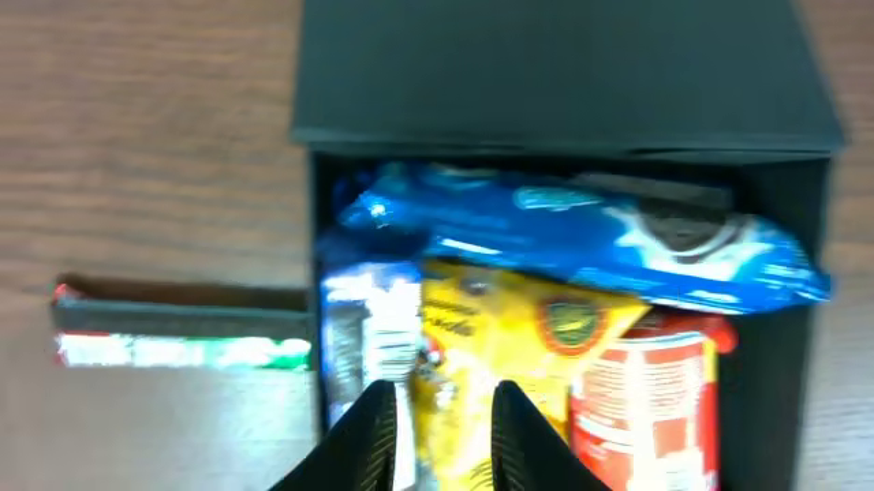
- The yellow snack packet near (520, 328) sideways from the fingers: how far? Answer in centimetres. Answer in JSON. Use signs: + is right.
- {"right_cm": 3}
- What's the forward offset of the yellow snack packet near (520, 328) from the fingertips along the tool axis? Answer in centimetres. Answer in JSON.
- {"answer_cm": 6}
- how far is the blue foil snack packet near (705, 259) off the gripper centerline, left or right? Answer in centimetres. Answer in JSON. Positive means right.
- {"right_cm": 10}
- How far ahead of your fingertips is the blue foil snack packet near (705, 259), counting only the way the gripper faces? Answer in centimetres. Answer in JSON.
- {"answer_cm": 7}
